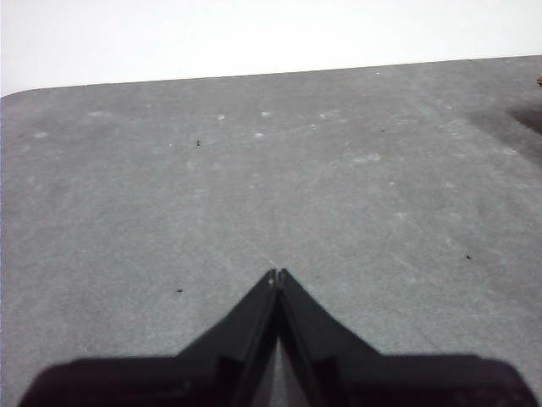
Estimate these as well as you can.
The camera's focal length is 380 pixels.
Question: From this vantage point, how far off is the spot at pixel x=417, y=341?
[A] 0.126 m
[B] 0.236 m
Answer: B

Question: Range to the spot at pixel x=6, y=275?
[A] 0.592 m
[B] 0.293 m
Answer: B

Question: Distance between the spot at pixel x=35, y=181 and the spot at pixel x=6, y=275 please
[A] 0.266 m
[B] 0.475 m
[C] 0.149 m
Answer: C

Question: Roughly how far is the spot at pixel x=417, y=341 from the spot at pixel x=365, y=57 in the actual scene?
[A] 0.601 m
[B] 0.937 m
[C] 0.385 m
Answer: A

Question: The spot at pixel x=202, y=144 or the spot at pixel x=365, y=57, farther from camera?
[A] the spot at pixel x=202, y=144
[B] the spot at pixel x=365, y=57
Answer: B

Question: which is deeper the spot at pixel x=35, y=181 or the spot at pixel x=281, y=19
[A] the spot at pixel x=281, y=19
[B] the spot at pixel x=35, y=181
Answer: A

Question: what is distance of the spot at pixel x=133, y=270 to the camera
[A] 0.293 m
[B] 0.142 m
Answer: A

